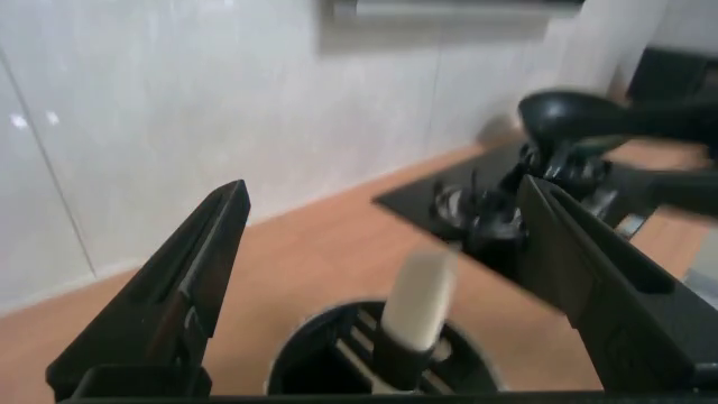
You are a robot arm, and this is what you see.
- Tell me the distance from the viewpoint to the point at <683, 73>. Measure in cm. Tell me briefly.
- Relative to the camera, the point at <683, 73> sits at a depth of 130.3 cm.
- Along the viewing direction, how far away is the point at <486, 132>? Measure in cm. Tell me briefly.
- The point at <486, 132> sits 113.7 cm from the camera.
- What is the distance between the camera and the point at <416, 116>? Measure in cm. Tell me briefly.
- From the lens, the point at <416, 116> is about 89.5 cm away.
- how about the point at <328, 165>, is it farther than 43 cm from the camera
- Yes
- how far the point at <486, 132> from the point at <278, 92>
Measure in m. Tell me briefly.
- The point at <278, 92> lies at a distance from the point at <486, 132> of about 0.744 m.
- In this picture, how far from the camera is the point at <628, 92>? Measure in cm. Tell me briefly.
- Measured from the camera, the point at <628, 92> is 146.6 cm away.
